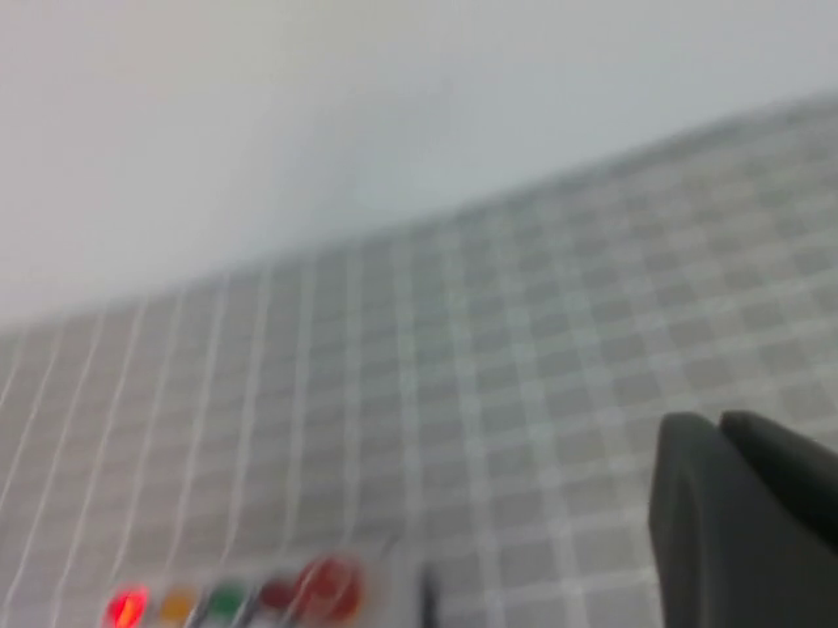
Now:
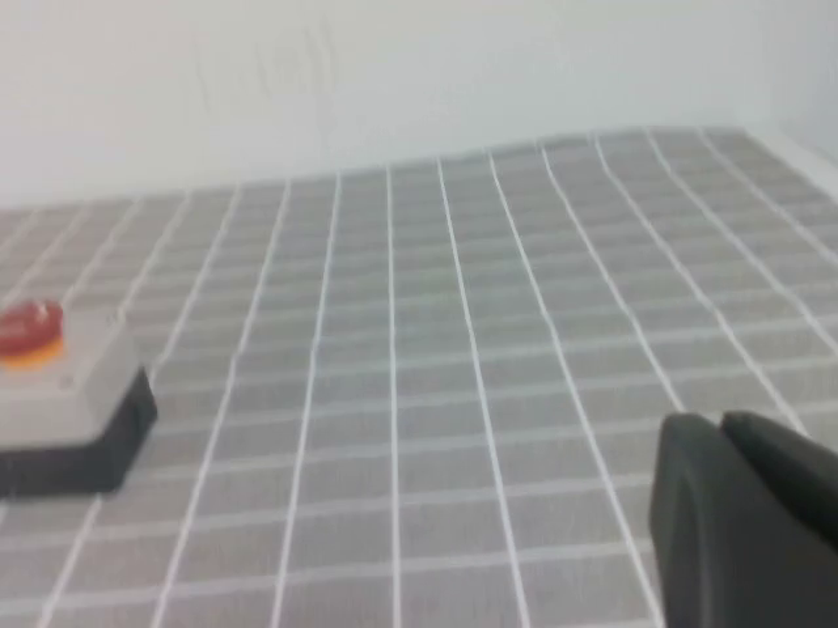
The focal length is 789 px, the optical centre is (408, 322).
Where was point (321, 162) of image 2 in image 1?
[485, 190]
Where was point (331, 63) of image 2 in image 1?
[484, 101]
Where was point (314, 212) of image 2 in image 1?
[496, 270]
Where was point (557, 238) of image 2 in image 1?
[770, 303]
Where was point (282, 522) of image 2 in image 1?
out of view
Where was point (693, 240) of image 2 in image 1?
out of view
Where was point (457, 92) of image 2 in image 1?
[624, 97]
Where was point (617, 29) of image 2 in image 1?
out of view
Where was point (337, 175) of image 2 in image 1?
[503, 201]
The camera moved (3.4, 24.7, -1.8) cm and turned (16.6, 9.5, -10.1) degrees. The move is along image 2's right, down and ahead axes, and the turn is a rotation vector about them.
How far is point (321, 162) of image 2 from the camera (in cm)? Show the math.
Match in image 1: (485, 190)
Lens distortion: small
With the camera's turn undone = (485, 190) rotated by (-16.6, -9.5, 10.1) degrees = (355, 424)
Disparity in y = 424 − 162 = 262 px
Pixels from centre = 424 − 322 = 102 px
Depth = (focal length × move down − pixels from centre × move ahead) ÷ disparity = (789 × 24.7 − 102 × (-1.8)) ÷ 262 = (19488.3 − (-183.6)) ÷ 262 = 19671.9 ÷ 262 = 75.1 cm
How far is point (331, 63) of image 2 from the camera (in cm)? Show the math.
Match in image 1: (484, 101)
Lens distortion: small
With the camera's turn undone = (484, 101) rotated by (-16.6, -9.5, 10.1) degrees = (369, 340)
Disparity in y = 340 − 63 = 277 px
Pixels from centre = 340 − 322 = 18 px
Depth = (focal length × move down − pixels from centre × move ahead) ÷ disparity = (789 × 24.7 − 18 × (-1.8)) ÷ 277 = (19488.3 − (-32.4)) ÷ 277 = 19520.7 ÷ 277 = 70.5 cm
